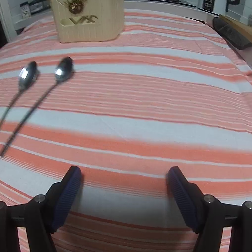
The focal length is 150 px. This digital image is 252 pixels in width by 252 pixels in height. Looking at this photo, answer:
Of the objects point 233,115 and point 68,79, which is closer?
point 233,115

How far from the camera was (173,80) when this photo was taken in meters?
0.209

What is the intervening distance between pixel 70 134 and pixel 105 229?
0.336 ft

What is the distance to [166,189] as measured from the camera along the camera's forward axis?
0.120m

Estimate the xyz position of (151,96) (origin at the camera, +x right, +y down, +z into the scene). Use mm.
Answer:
(33, -37, 189)

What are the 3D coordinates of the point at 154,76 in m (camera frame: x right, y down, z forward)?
(0.042, -0.073, 0.215)

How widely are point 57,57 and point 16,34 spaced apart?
2.449ft

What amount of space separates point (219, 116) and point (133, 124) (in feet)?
0.362

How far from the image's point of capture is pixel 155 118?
0.548 ft

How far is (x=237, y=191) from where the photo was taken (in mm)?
109

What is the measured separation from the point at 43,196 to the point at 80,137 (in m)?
0.087

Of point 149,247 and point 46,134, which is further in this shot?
point 46,134

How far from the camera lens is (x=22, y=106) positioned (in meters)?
0.186

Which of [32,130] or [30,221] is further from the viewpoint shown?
[32,130]

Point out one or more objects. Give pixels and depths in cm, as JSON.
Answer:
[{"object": "cream ribbed plastic utensil holder", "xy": [89, 20], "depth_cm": 27.0}]

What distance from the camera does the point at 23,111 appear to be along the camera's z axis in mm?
179

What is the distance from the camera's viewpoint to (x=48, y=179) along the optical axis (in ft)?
0.410

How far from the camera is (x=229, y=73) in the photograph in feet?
0.733
